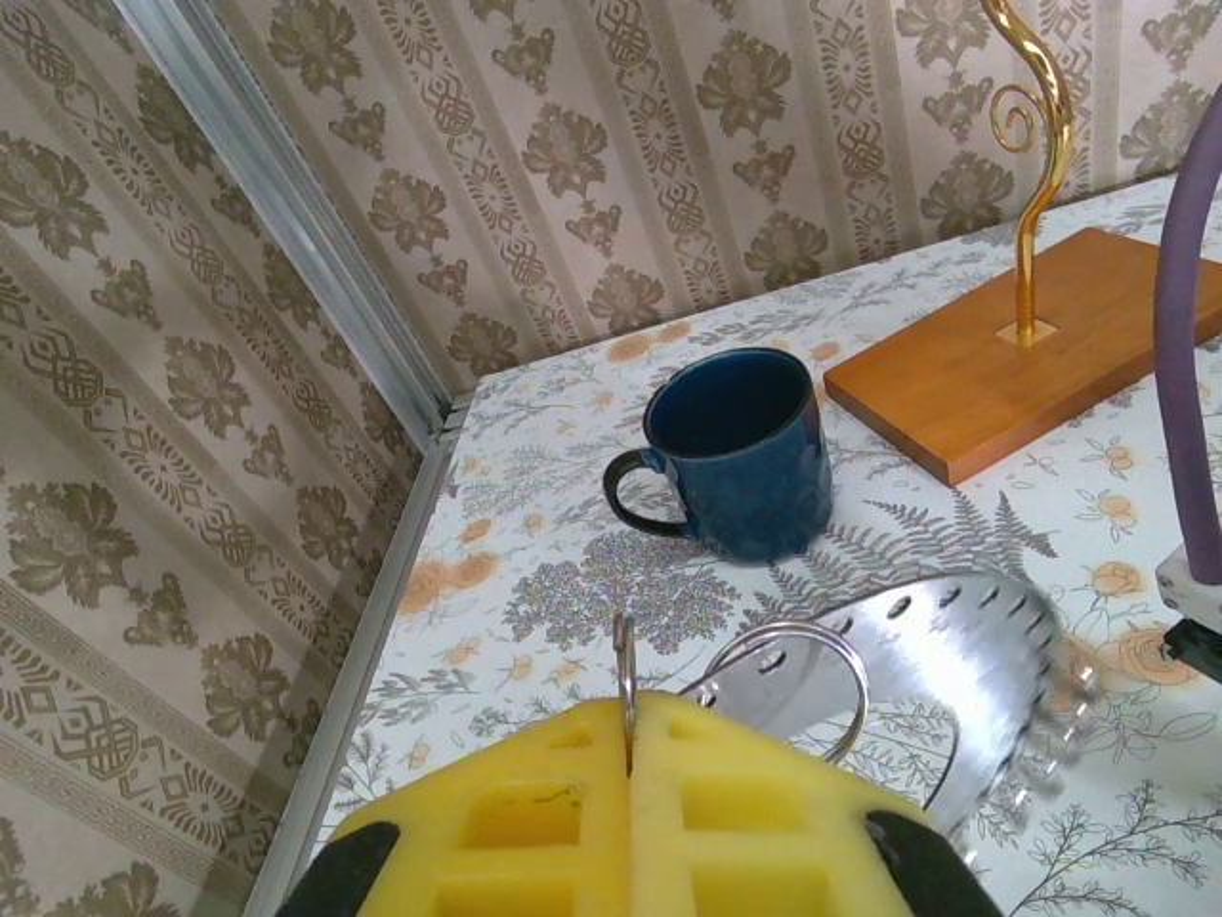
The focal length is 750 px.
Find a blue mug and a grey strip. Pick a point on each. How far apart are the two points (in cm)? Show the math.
Blue mug: at (732, 425), depth: about 42.7 cm
Grey strip: at (184, 39), depth: about 50.9 cm
Gap across the image: about 45.5 cm
Depth gap = 50.9 - 42.7 = 8.2 cm
Total distance = sqrt(gap across the image^2 + depth gap^2) = sqrt(45.5^2 + 8.2^2) = 46.2 cm
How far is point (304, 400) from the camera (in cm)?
58.0
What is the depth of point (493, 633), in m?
0.442
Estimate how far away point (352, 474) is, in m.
0.614
